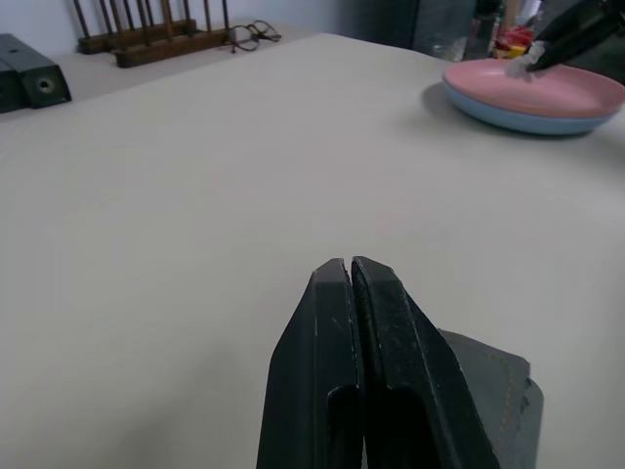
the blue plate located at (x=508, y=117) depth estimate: 14.7 inches.
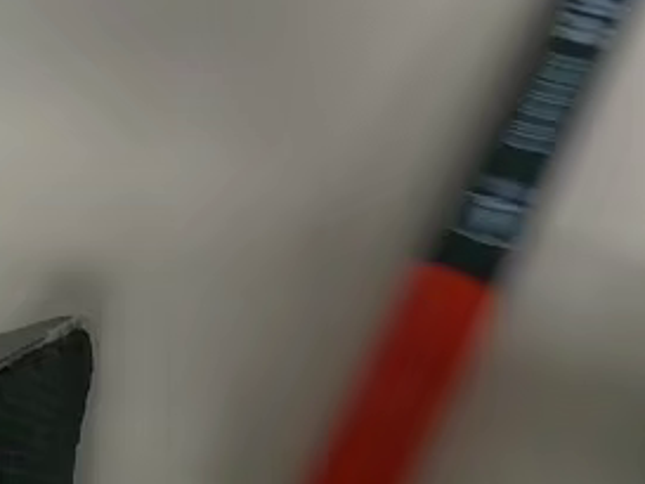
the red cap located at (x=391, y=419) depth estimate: 4.0 inches.
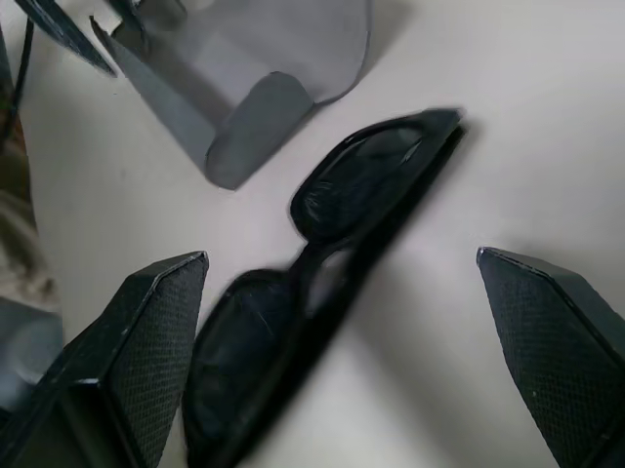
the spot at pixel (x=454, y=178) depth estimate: 5.1 inches.
